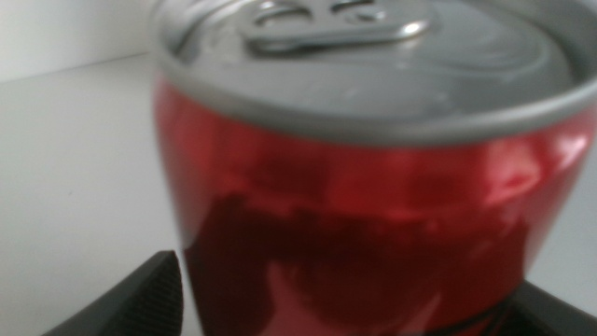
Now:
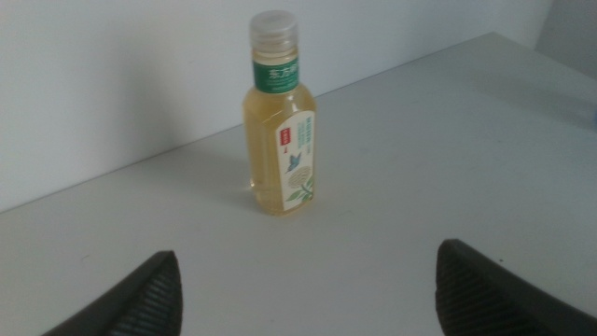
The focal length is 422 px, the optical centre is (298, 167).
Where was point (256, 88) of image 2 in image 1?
out of view
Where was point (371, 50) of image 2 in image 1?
out of view
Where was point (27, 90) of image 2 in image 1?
out of view
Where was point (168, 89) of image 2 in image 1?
out of view
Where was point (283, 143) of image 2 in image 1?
out of view
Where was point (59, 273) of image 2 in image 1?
out of view
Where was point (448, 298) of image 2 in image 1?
on the gripper
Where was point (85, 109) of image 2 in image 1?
out of view
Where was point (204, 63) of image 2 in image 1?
out of view
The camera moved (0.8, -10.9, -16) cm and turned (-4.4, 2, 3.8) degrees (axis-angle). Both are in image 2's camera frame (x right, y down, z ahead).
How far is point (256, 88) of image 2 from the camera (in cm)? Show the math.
In image 1: out of view, so can't triangulate
Depth ≈ 37.2 cm
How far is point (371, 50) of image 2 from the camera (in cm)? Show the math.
In image 1: out of view, so can't triangulate
Depth ≈ 63.4 cm
